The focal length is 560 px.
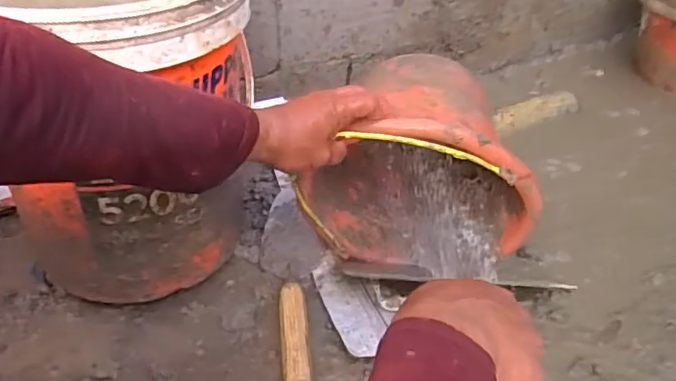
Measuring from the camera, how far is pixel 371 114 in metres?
0.585

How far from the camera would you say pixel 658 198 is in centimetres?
93.3

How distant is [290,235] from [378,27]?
1.455ft

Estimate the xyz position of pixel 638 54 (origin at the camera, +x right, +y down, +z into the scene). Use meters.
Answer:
(0.626, -0.283, 1.175)

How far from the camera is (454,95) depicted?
673 millimetres

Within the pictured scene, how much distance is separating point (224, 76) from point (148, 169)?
0.219 metres

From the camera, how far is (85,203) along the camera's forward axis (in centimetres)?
59.4

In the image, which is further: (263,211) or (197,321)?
(263,211)

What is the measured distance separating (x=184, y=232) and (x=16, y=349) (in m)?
0.252

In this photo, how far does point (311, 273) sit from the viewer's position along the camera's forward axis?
77.2cm

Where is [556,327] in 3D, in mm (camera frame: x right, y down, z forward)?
(281, 176, 725)

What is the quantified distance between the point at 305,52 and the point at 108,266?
500 mm

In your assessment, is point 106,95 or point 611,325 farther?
point 611,325

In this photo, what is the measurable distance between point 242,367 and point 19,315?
0.979 ft

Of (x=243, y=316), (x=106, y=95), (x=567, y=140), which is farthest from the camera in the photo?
(x=567, y=140)

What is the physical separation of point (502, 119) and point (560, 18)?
0.341 metres

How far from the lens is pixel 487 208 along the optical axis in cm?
74.6

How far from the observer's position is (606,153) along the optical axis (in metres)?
1.015

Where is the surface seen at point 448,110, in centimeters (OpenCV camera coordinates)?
(12.7, -9.2, 65.2)

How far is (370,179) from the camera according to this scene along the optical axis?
33.97 inches

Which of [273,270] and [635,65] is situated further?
[635,65]

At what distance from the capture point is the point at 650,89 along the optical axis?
1.192 metres

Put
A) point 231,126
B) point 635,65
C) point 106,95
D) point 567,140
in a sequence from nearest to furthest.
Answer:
point 106,95 → point 231,126 → point 567,140 → point 635,65
